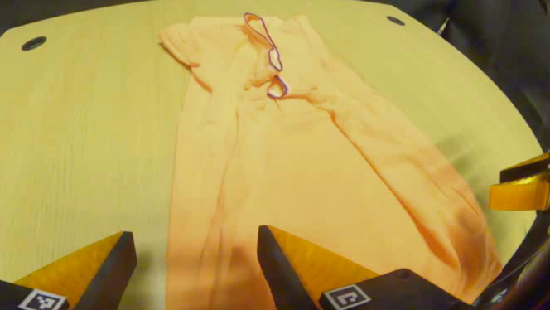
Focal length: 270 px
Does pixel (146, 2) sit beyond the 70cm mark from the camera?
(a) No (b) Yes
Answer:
a
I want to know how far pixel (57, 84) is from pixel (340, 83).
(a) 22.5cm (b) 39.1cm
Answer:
b
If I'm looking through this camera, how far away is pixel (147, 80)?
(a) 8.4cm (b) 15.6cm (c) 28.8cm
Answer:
c
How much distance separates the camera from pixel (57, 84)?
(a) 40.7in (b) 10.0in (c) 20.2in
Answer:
b
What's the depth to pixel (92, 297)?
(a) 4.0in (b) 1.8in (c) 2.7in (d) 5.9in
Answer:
c
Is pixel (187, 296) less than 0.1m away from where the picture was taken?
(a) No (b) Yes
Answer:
a
